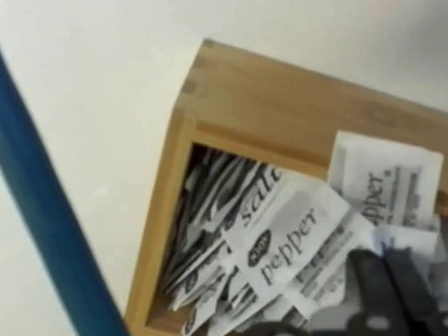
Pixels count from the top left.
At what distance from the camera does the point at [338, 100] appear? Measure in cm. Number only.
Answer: 22.3
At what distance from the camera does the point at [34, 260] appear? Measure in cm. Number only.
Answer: 29.6
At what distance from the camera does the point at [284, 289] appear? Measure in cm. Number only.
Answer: 18.9
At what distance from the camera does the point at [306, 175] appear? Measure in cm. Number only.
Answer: 18.9
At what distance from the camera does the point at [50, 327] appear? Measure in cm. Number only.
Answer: 31.6
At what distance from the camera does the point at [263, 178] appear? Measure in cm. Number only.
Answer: 20.9
